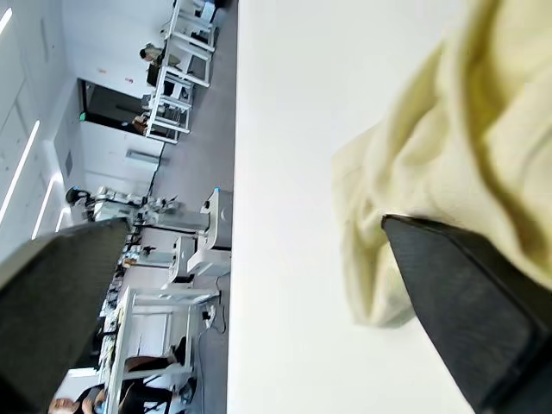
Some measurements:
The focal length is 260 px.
distant one of the spot at pixel x=537, y=385, the spot at pixel x=90, y=310: the spot at pixel x=90, y=310
larger camera distance the spot at pixel x=86, y=291 or the spot at pixel x=386, y=314: the spot at pixel x=386, y=314
the spot at pixel x=479, y=328 depth estimate: 52 millimetres
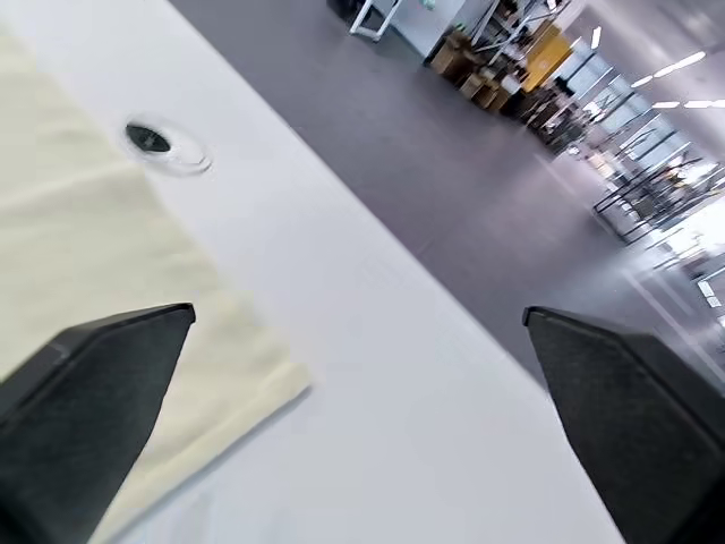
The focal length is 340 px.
distant one of the spot at pixel x=186, y=461, the spot at pixel x=373, y=262: the spot at pixel x=373, y=262
larger camera distance the spot at pixel x=102, y=404 or the spot at pixel x=299, y=270: the spot at pixel x=299, y=270
the spot at pixel x=134, y=519 depth estimate: 119 millimetres
